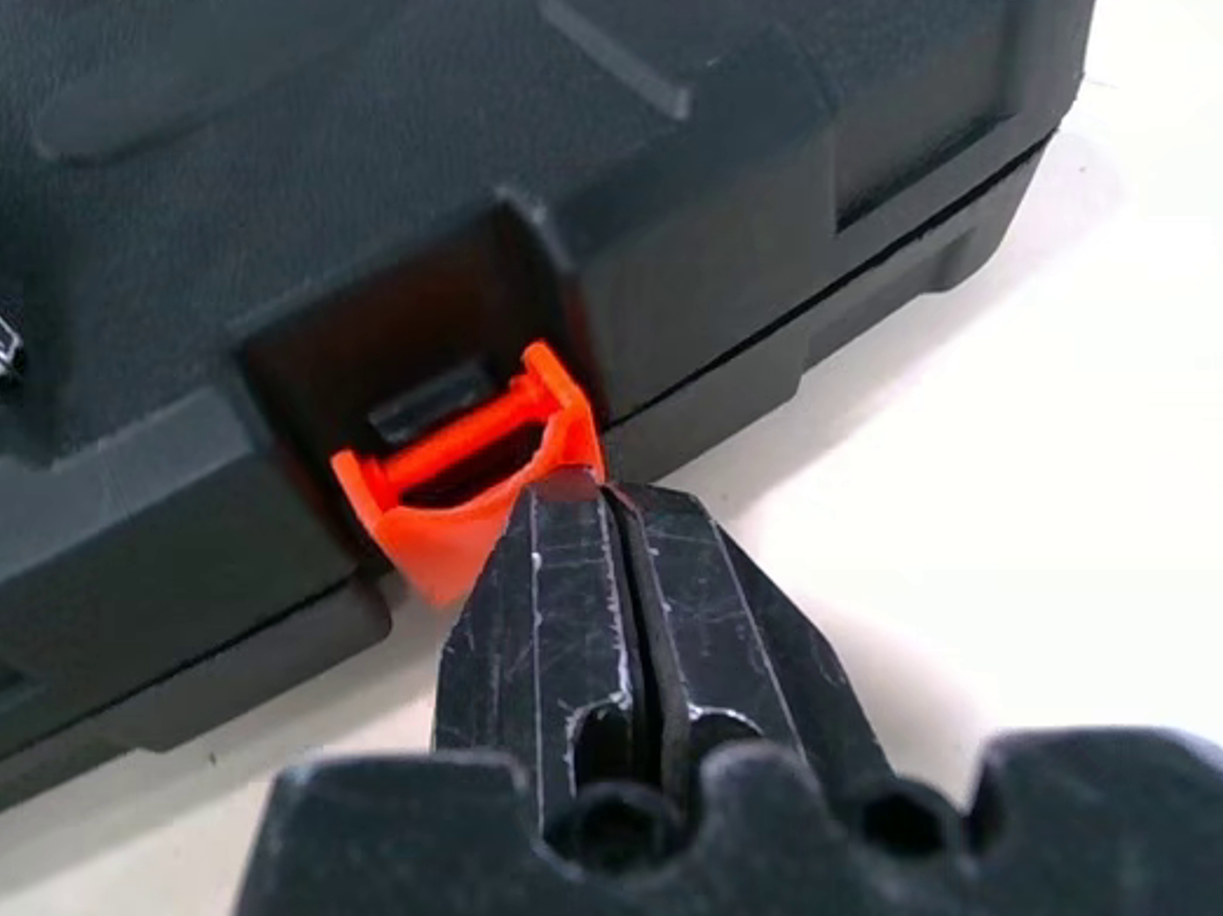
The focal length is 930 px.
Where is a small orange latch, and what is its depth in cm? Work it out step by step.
Location: (441, 547)
Edge pixels: (376, 538), (590, 417)
Apparent size = √((590 - 376)² + (538 - 417)²) = 246 px
Actual size ≈ 2.7 cm
Distance = focal length · actual size / apparent size = 930 · 2.7 / 246 = 10.2 cm
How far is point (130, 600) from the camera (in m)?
0.097
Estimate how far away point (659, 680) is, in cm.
6.5
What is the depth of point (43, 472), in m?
0.090
